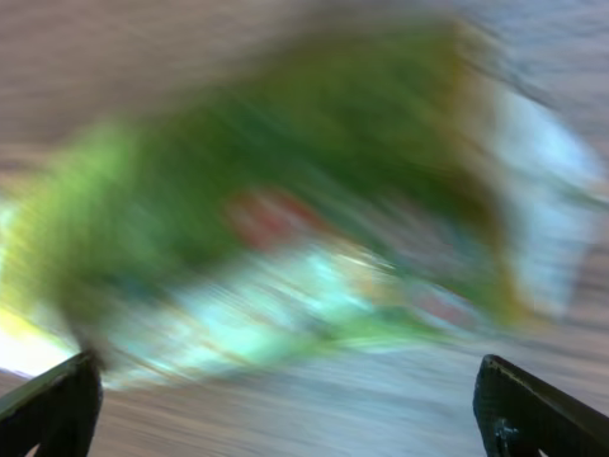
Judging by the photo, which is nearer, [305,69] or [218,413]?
[305,69]

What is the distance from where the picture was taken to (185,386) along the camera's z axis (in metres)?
0.151

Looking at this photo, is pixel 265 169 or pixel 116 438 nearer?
pixel 265 169

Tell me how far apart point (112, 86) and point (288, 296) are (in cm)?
8.3

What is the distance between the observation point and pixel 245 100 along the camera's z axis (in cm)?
11.0

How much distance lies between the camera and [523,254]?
4.24 inches

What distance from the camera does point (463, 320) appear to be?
115 mm

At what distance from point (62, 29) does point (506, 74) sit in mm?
125

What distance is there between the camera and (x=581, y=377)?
11.5 centimetres

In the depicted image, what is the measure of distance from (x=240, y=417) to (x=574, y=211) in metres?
0.124

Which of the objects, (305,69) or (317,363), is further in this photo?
(317,363)

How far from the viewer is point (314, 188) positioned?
0.110m

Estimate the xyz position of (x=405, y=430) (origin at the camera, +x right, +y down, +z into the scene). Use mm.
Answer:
(32, 65, 134)

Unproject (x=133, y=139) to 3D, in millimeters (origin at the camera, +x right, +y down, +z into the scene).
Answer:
(-51, -27, 121)

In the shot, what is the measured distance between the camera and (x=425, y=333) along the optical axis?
0.119 m

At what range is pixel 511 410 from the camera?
82mm

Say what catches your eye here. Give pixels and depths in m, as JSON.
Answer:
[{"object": "blurred packet", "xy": [291, 241], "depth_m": 0.115}]

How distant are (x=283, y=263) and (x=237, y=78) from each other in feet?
0.174
